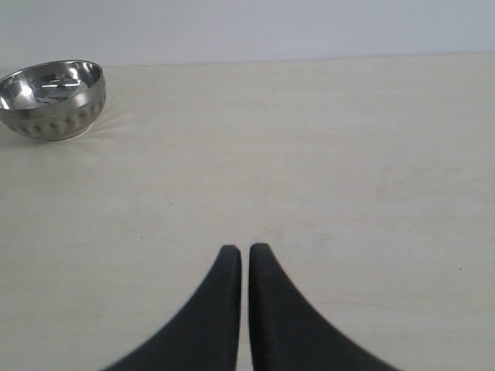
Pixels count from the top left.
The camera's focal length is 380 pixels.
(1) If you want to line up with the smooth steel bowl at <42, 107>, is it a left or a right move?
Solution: left
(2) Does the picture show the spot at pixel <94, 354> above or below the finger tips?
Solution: below
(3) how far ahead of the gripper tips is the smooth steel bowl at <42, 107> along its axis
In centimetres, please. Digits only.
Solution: 31.8
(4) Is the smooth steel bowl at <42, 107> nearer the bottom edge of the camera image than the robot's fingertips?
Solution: no
